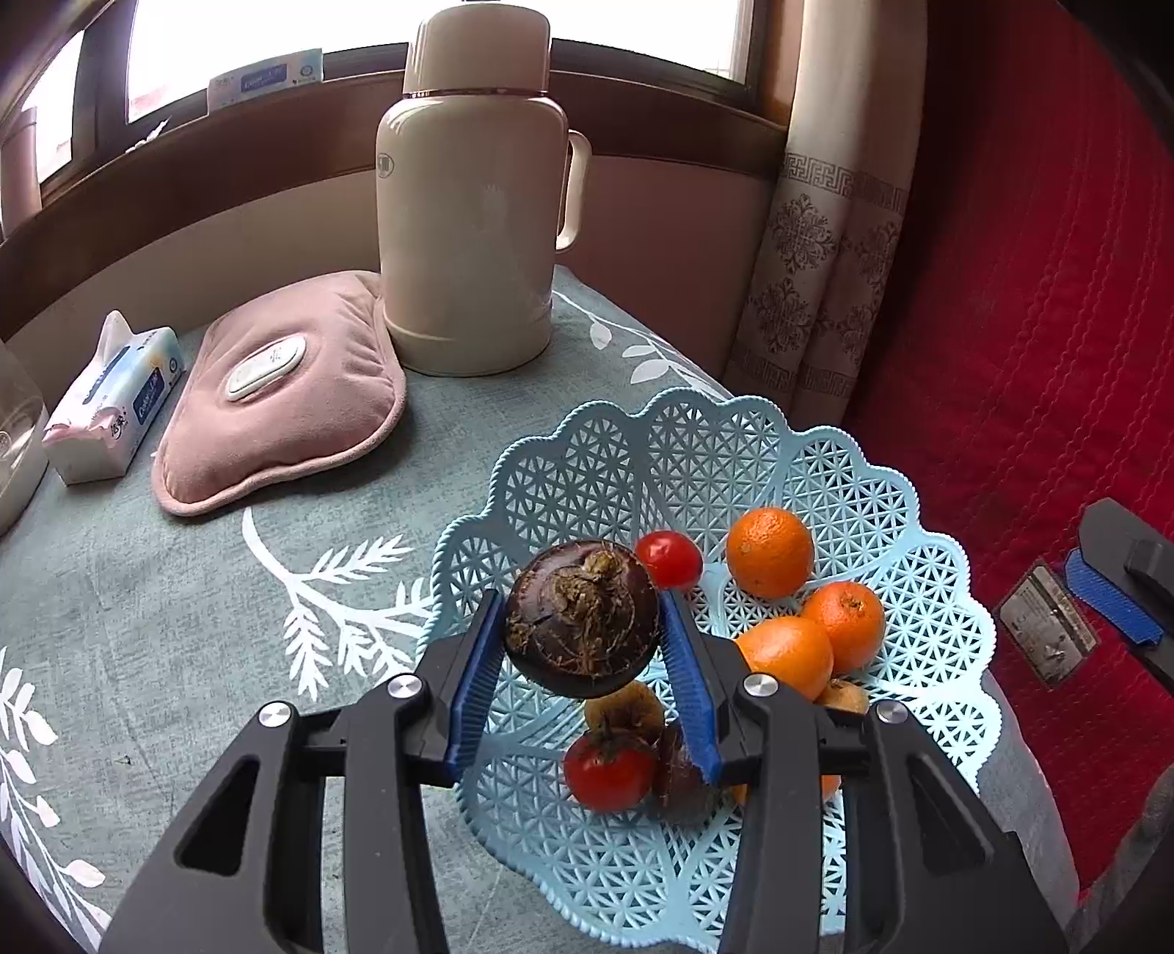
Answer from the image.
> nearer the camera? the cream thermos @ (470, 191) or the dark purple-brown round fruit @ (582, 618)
the dark purple-brown round fruit
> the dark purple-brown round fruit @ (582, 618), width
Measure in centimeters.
approximately 3.8 cm
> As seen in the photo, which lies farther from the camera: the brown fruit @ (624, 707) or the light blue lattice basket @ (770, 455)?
the light blue lattice basket
